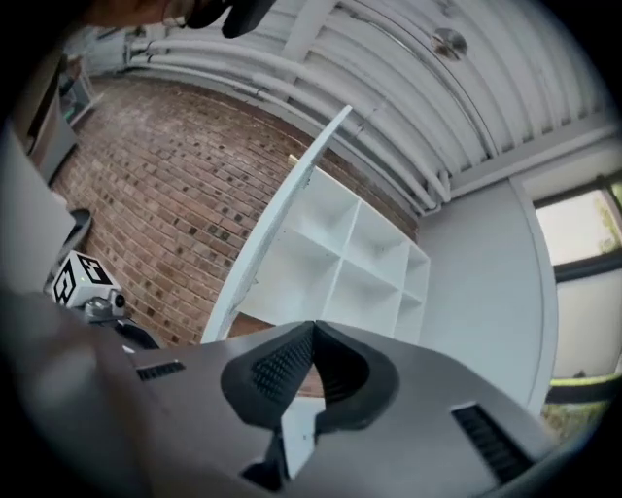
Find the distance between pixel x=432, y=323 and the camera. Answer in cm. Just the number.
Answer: 87.0
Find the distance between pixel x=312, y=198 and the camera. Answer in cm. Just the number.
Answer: 79.6
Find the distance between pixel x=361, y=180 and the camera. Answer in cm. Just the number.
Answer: 119.0
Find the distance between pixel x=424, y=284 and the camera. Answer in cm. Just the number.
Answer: 83.6
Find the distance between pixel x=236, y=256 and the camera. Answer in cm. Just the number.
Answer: 70.0
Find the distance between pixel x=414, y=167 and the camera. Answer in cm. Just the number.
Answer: 121.9
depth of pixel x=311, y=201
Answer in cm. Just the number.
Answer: 82.0
